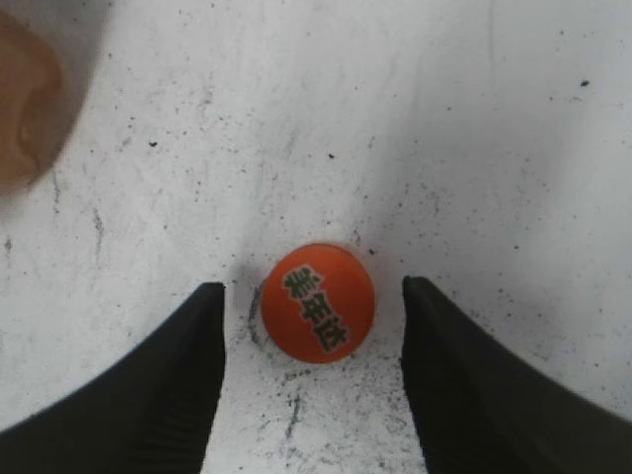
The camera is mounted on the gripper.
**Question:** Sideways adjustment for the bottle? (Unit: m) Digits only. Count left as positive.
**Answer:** 0.070

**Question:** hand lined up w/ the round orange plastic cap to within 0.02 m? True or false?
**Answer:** True

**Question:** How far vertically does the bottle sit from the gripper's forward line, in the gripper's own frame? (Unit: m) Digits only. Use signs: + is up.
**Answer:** 0.054

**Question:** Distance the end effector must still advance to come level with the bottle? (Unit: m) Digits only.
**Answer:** 0.029

